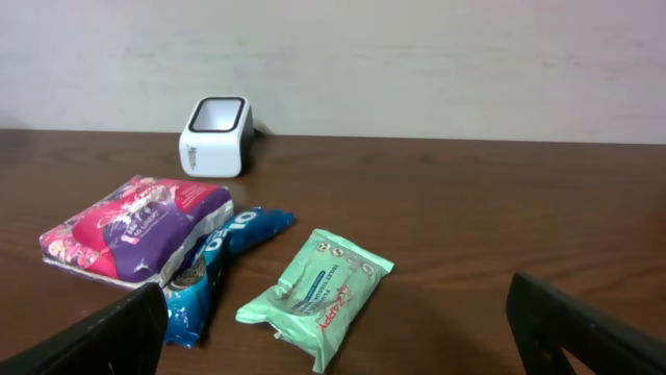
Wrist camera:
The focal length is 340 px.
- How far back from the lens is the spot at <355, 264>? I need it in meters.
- Around 0.300 meters.
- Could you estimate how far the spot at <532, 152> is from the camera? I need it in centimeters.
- The spot at <532, 152> sits about 54.6 centimeters away.
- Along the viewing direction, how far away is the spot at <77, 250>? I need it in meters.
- Roughly 0.287 meters.
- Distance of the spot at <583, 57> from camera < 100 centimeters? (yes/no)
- yes
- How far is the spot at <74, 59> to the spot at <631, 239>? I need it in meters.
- About 0.864 meters, straight-line.
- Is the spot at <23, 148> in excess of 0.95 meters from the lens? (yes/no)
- no
